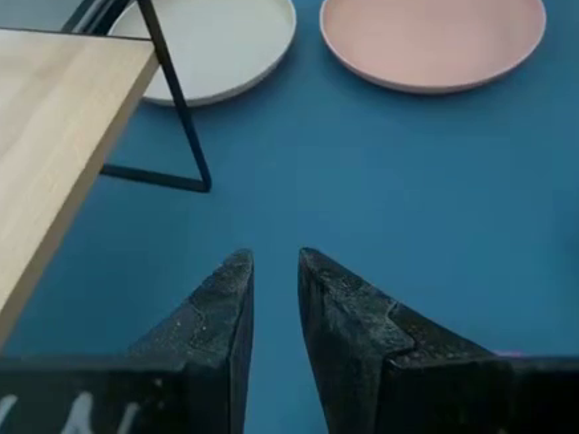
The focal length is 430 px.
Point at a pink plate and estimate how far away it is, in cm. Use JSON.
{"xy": [433, 20], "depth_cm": 42.0}
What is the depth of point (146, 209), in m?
0.37
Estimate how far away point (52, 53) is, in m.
0.26
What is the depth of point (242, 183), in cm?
36.3
